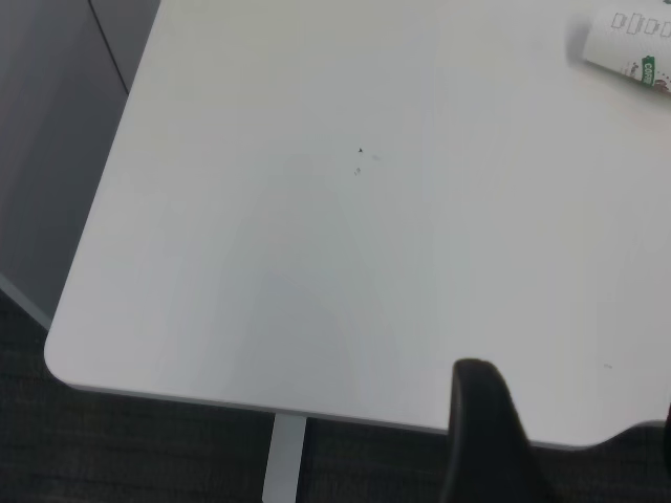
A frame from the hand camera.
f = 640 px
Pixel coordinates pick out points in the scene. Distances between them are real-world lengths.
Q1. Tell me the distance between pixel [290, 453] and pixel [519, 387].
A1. 72.4 centimetres

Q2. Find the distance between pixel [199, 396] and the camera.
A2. 48.0 centimetres

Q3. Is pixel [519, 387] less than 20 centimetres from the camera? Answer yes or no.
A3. No

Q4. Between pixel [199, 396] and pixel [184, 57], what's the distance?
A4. 33.9 centimetres

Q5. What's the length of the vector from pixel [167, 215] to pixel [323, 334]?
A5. 17.4 centimetres

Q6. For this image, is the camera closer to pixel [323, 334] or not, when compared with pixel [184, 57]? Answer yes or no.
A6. Yes

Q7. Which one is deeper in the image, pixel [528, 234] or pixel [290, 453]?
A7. Pixel [290, 453]

